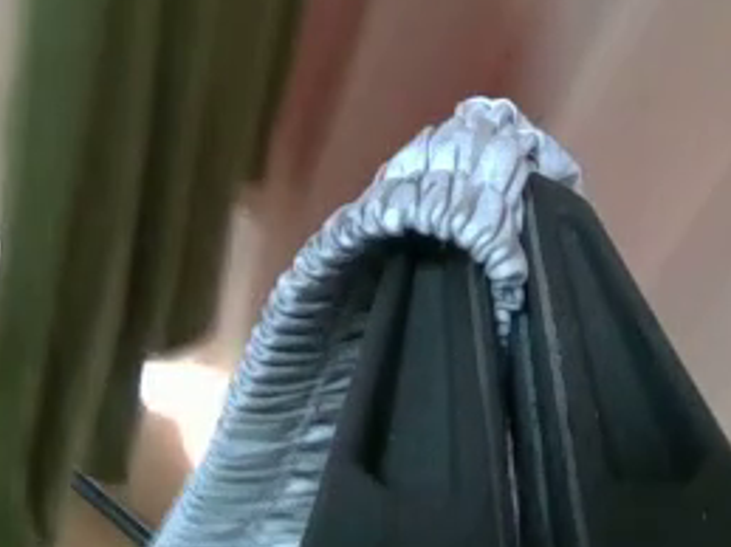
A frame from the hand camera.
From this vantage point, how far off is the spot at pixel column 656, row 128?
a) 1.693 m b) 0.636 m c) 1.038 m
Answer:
b) 0.636 m
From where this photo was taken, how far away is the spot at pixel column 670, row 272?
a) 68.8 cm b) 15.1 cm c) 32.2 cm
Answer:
a) 68.8 cm
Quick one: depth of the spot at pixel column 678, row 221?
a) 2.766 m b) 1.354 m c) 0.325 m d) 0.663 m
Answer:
d) 0.663 m
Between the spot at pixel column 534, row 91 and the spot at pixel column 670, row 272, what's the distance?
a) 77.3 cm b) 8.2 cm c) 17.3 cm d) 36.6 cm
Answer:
c) 17.3 cm
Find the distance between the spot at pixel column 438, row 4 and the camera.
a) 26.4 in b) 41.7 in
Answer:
a) 26.4 in
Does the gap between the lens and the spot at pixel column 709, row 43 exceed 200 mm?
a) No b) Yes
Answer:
b) Yes
